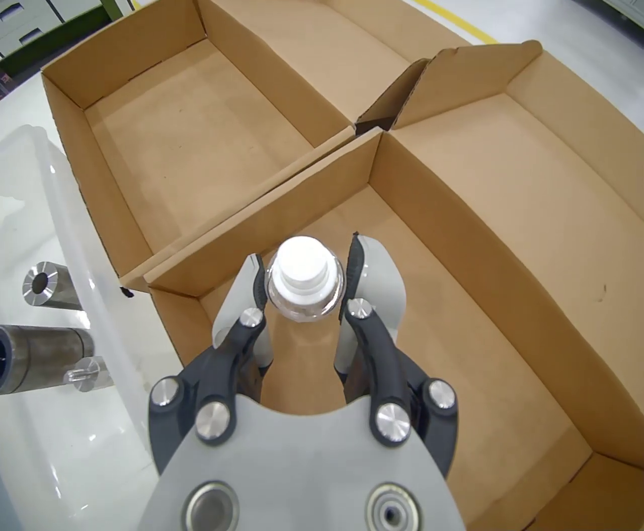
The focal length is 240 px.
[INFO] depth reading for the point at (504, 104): 243 millimeters
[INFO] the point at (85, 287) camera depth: 131 millimeters
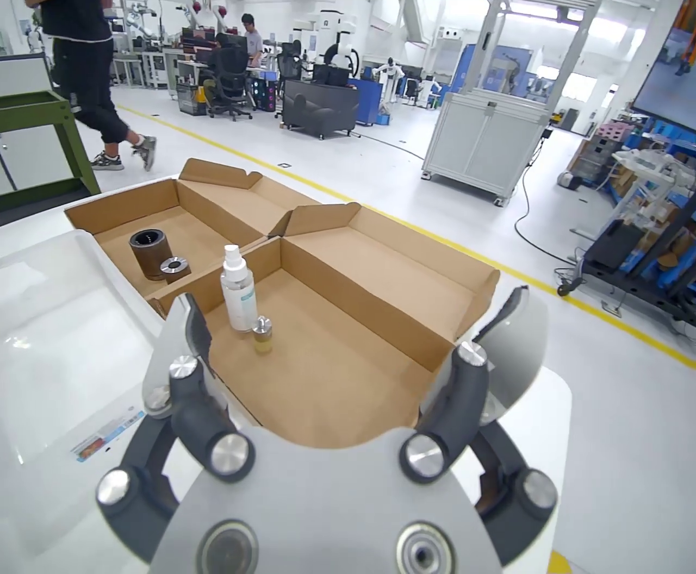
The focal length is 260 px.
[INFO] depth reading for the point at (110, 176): 1921 millimeters
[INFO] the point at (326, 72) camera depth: 3188 millimeters
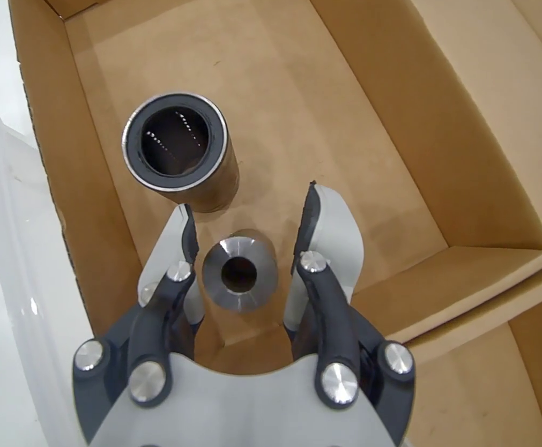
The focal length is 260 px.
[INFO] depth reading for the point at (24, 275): 84 millimeters
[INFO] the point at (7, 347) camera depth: 174 millimeters
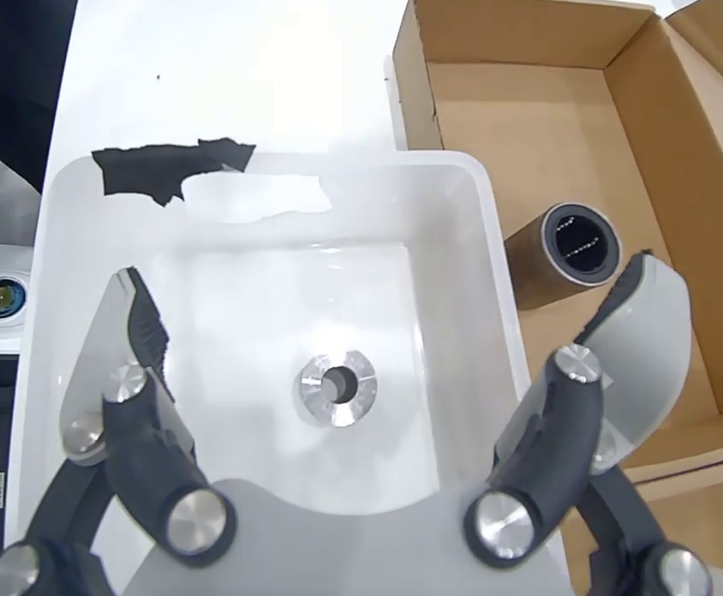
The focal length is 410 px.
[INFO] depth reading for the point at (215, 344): 255 millimeters
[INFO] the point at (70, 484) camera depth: 83 millimeters
